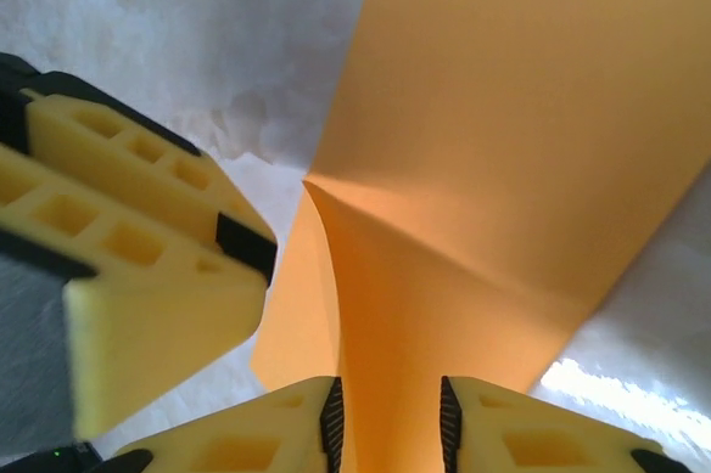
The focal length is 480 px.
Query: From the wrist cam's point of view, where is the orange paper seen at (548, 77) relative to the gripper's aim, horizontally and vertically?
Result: Right: 35 mm, up: 54 mm
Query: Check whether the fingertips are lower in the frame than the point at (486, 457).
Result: No
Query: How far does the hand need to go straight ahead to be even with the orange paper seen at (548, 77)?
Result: Around 42 mm
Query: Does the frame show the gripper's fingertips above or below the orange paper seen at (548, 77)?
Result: Below
